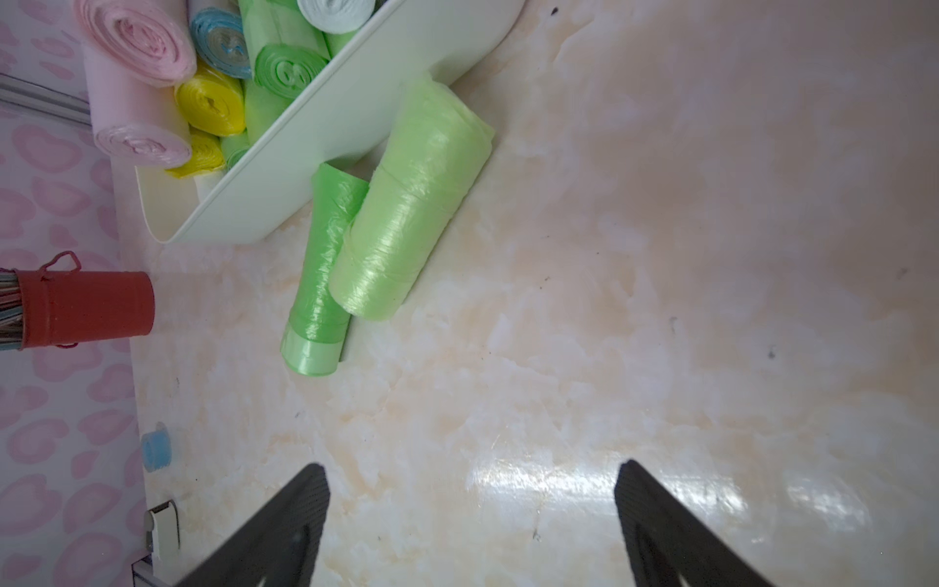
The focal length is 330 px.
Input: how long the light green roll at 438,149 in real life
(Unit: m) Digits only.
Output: 0.133
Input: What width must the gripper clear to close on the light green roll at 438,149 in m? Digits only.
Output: 0.050
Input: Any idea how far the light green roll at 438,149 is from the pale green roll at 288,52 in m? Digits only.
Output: 0.101
